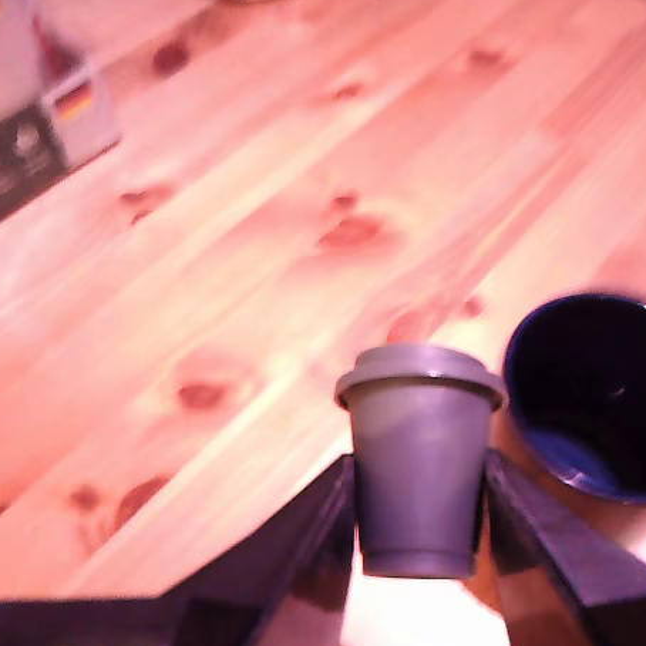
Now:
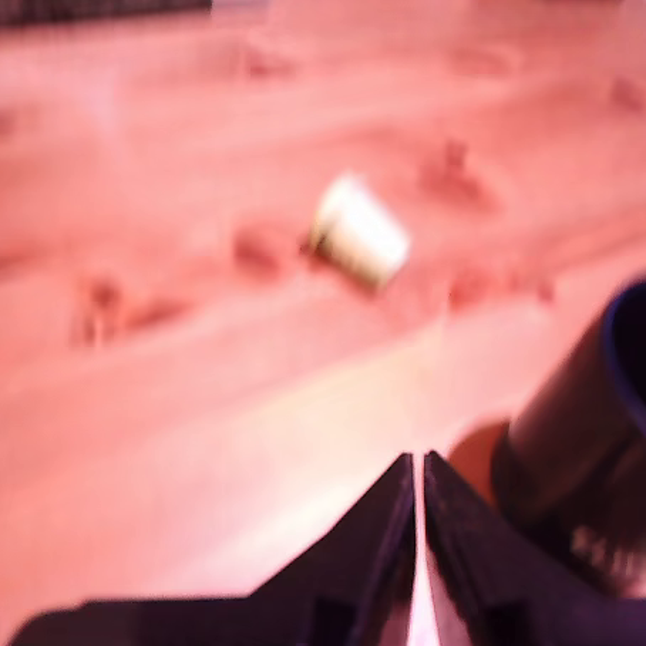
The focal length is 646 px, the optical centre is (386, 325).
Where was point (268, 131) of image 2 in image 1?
[169, 266]
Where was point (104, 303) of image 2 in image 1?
[89, 509]
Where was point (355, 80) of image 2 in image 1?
[228, 173]
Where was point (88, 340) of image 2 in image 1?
[90, 550]
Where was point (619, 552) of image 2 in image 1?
hidden
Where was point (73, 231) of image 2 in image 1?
[36, 452]
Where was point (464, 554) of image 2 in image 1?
on the gripper
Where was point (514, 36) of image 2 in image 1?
[359, 48]
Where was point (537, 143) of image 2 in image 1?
[416, 153]
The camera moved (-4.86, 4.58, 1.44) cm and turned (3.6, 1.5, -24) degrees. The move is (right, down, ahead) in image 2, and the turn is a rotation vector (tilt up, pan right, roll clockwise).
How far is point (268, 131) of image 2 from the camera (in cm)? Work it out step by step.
Match in image 1: (169, 266)
Lens distortion: small
With the camera's turn undone = (169, 266) rotated by (-3.6, -1.5, 24) degrees = (187, 219)
Parallax in y = 219 − 131 = 88 px
Pixels from centre = 219 − 325 = -106 px
Depth = (focal length × move down − pixels from centre × move ahead) / parallax = (646 × 4.58 − (-106) × 1.44) / 88 = (2958.68 − (-152.64)) / 88 = 3111.32 / 88 = 35.4 cm
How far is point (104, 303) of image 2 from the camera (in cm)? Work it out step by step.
Match in image 1: (89, 509)
Lens distortion: small
With the camera's turn undone = (89, 509) rotated by (-3.6, -1.5, 24) degrees = (5, 410)
Parallax in y = 410 − 303 = 107 px
Pixels from centre = 410 − 325 = 85 px
Depth = (focal length × move down − pixels from centre × move ahead) / parallax = (646 × 4.58 − 85 × 1.44) / 107 = (2958.68 − 122.4) / 107 = 2836.28 / 107 = 26.5 cm
